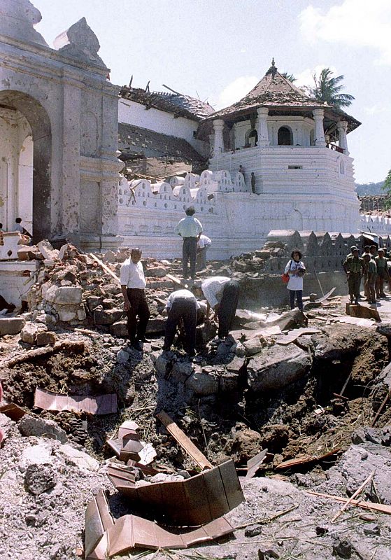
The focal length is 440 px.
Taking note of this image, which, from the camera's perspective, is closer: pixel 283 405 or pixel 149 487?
pixel 149 487

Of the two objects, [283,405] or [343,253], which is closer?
[283,405]

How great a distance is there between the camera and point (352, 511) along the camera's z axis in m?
3.34

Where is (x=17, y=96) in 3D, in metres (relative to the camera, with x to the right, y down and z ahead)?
(-3.66, -3.76, 8.93)

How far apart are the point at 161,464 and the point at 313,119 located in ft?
72.0

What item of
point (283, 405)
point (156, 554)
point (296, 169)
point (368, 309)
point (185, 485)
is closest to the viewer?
point (156, 554)

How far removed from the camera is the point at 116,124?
33.7 ft

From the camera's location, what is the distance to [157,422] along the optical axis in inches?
225

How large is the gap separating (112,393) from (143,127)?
22067mm

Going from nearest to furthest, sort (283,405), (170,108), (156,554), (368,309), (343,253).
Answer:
(156,554)
(283,405)
(368,309)
(343,253)
(170,108)

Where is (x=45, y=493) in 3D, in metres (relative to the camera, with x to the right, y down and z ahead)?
(-1.17, 1.67, 3.41)

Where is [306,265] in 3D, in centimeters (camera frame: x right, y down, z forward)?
(348, -45, 1370)

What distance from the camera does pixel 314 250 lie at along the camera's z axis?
14391 mm

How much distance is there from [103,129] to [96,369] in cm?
617

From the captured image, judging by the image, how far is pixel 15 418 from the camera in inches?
184

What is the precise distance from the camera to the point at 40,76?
8.87 m

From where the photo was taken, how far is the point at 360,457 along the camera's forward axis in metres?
4.09

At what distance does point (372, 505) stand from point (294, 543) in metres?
0.82

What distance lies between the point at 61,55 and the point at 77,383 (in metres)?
7.06

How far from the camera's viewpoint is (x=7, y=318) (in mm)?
6695

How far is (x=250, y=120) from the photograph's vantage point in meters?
22.9

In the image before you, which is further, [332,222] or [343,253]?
[332,222]

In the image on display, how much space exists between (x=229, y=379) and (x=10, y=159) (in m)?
7.98
